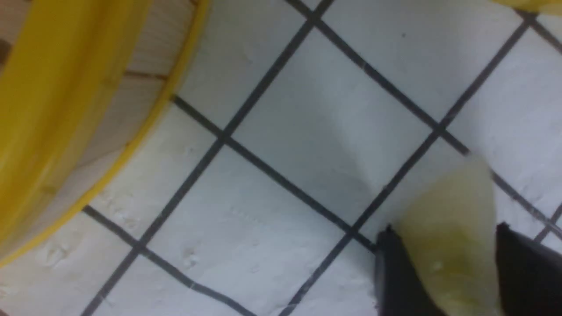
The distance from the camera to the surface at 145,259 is 12 centimeters.
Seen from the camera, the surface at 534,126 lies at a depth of 13 centimeters.
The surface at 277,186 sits 12 centimeters from the camera.
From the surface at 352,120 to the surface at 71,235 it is 9 centimeters.
